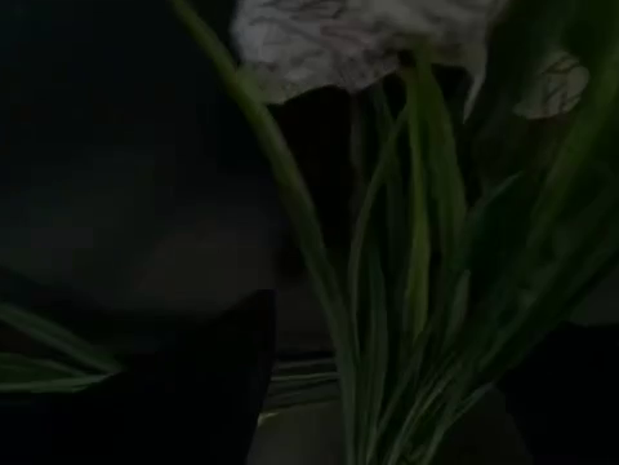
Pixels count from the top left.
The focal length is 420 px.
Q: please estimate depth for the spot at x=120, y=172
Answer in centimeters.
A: 10.4 centimeters
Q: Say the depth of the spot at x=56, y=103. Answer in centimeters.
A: 9.9 centimeters
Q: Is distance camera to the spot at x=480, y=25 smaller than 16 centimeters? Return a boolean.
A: true
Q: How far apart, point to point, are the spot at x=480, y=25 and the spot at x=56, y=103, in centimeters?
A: 9.1 centimeters
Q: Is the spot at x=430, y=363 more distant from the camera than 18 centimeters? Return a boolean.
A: false
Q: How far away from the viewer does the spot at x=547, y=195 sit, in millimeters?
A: 70 millimeters
